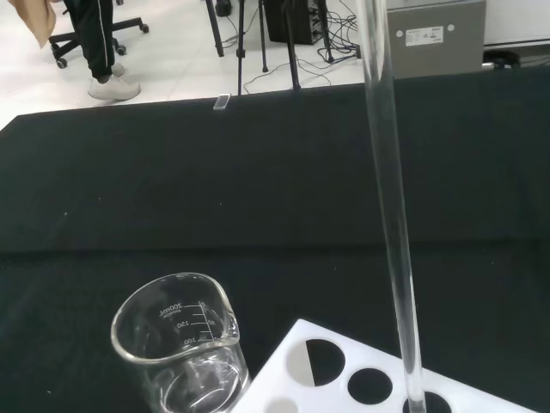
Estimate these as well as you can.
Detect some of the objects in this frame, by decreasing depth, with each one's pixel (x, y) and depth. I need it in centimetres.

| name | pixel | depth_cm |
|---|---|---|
| black office chair | [58, 52] | 339.1 |
| black tripod | [218, 44] | 304.1 |
| white shoe | [118, 70] | 298.7 |
| black computer case | [304, 15] | 286.3 |
| white shoe | [115, 89] | 277.6 |
| black tripod | [287, 19] | 239.7 |
| gray metal box | [427, 37] | 205.3 |
| black tripod | [241, 52] | 186.1 |
| clear glass beaker | [178, 334] | 35.0 |
| clear glass rod | [381, 55] | 15.5 |

